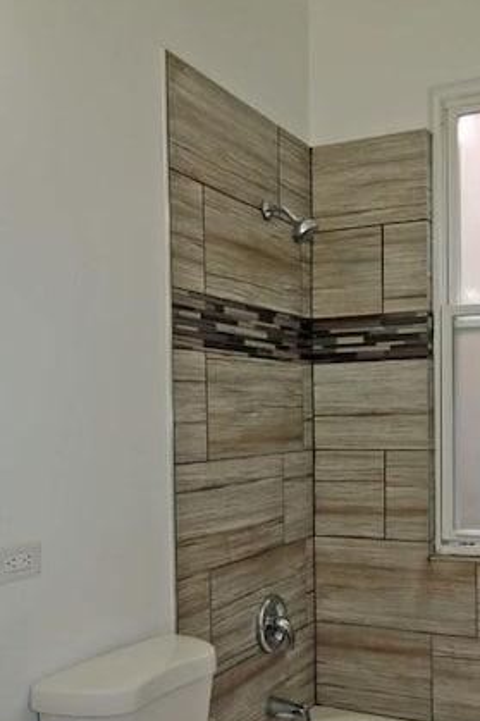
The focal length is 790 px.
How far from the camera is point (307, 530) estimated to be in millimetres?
2757

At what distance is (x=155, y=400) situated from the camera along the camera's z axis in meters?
2.07

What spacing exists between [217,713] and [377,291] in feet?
4.81

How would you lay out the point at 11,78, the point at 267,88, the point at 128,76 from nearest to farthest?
1. the point at 11,78
2. the point at 128,76
3. the point at 267,88

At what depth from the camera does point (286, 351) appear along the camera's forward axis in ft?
8.85

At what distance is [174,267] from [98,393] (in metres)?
0.45

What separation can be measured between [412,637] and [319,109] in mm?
1892

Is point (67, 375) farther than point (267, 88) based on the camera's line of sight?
No

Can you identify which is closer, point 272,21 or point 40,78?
point 40,78

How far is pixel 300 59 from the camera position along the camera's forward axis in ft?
9.47

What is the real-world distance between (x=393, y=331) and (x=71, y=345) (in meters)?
1.28

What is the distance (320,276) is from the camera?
2.86 m

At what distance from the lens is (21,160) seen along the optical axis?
1.72m

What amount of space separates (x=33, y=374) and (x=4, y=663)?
58 centimetres

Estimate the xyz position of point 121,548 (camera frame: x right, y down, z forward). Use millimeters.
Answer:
(-281, 456, 1905)

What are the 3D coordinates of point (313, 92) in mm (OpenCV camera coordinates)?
(276, -950, 2941)

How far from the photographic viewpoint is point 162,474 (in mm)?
2068

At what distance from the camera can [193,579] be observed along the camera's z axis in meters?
2.14

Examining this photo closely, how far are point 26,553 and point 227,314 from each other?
991 millimetres

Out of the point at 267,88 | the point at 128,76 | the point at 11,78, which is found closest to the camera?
the point at 11,78

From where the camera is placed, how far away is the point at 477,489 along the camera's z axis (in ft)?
8.48

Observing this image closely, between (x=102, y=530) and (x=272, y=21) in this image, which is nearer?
(x=102, y=530)

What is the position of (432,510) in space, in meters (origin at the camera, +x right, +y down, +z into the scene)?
(0.66, 0.51, 2.61)
